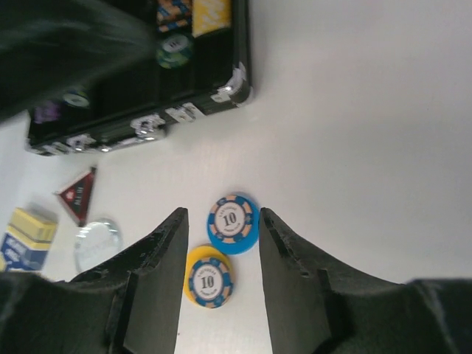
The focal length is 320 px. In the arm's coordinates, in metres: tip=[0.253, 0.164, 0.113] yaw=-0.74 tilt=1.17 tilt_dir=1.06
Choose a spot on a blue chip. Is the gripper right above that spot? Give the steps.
Blue chip: pixel (234, 214)
Spot straight below the gripper: (293, 227)
Offset right in the picture ~ -0.048 m
Offset up in the picture ~ 0.012 m
Picture right, in the arm's axes = (cos(yaw), sin(yaw)) = (cos(-0.74), sin(-0.74)) = (0.738, -0.674)
Picture up, in the arm's axes = (-sin(yaw), cos(yaw)) = (0.674, 0.738)
Move = offset right * picture right + offset up * picture up = -0.048 * (0.738, -0.674) + 0.012 * (0.674, 0.738) = (-0.027, 0.041) m
New position = tip + move = (0.253, 0.164) + (-0.027, 0.041) = (0.226, 0.205) m
Distance to move = sqrt((-0.027)**2 + 0.041**2) = 0.049 m
Lined up (within 0.02 m)? 0.049 >= 0.02, so no
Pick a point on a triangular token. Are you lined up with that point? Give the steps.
Triangular token: pixel (75, 195)
Spot straight below the gripper: (293, 227)
Offset right in the picture ~ -0.258 m
Offset up in the picture ~ 0.044 m
Picture right, in the arm's axes = (cos(yaw), sin(yaw)) = (cos(-0.74), sin(-0.74)) = (0.738, -0.674)
Picture up, in the arm's axes = (-sin(yaw), cos(yaw)) = (0.674, 0.738)
Move = offset right * picture right + offset up * picture up = -0.258 * (0.738, -0.674) + 0.044 * (0.674, 0.738) = (-0.161, 0.206) m
New position = tip + move = (0.253, 0.164) + (-0.161, 0.206) = (0.092, 0.370) m
Distance to move = sqrt((-0.161)**2 + 0.206**2) = 0.261 m
Lined up (within 0.02 m)? 0.261 >= 0.02, so no
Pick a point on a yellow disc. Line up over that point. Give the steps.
Yellow disc: pixel (205, 251)
Spot straight below the gripper: (293, 227)
Offset right in the picture ~ -0.077 m
Offset up in the picture ~ -0.018 m
Picture right, in the arm's axes = (cos(yaw), sin(yaw)) = (cos(-0.74), sin(-0.74)) = (0.738, -0.674)
Picture up, in the arm's axes = (-sin(yaw), cos(yaw)) = (0.674, 0.738)
Move = offset right * picture right + offset up * picture up = -0.077 * (0.738, -0.674) + (-0.018) * (0.674, 0.738) = (-0.069, 0.039) m
New position = tip + move = (0.253, 0.164) + (-0.069, 0.039) = (0.184, 0.203) m
Distance to move = sqrt((-0.069)**2 + 0.039**2) = 0.079 m
Lined up already (within 0.02 m)? 0.079 >= 0.02, so no
